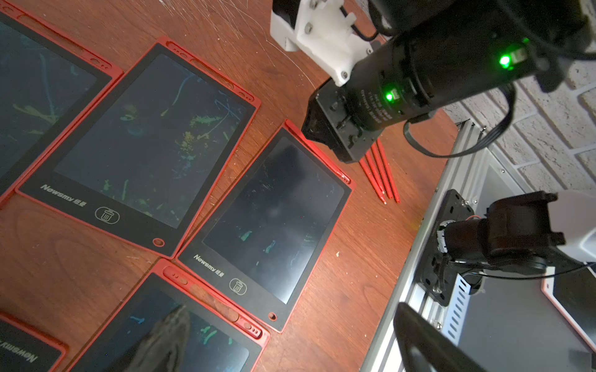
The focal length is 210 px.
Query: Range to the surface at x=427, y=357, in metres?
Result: ~0.072 m.
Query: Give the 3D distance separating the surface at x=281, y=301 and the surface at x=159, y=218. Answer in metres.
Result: ~0.161 m.
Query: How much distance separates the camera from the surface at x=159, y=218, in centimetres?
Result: ~22.0 cm.
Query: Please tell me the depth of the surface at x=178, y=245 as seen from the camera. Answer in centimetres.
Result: ~22.1 cm.
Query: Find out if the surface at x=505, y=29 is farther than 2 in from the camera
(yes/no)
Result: Yes.
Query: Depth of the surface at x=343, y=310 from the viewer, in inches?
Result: ~10.8 in.
